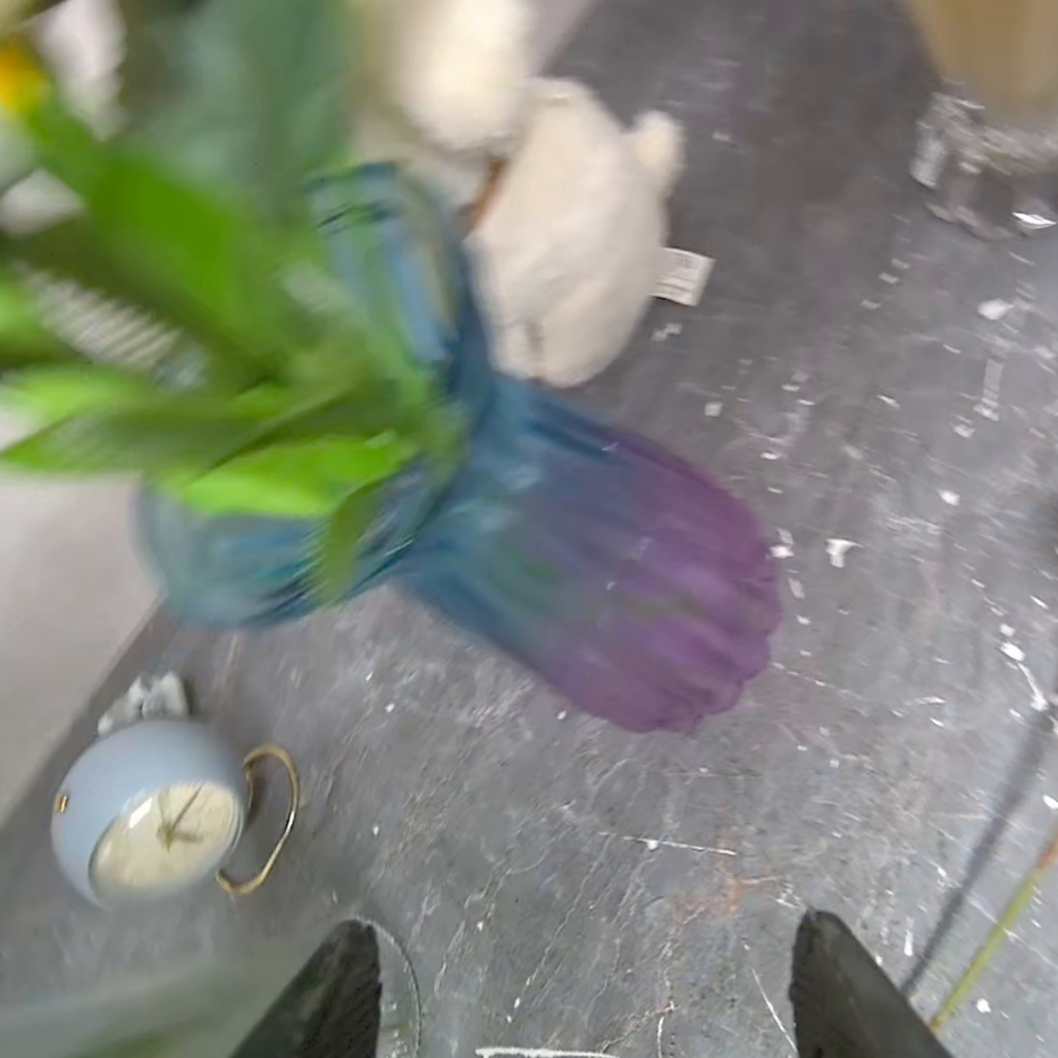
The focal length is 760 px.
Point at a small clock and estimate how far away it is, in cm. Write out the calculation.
Position in the image: (156, 792)
Endpoints: (167, 719), (182, 889)
Apparent size = √((182 - 167)² + (889 - 719)²) = 171 px
Real size ≈ 8.6 cm
Distance from the camera = focal length × real size / apparent size = 760 × 8.6 / 171 = 38.2 cm
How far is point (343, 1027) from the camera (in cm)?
8.3
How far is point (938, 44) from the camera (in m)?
0.262
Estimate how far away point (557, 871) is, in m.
0.338
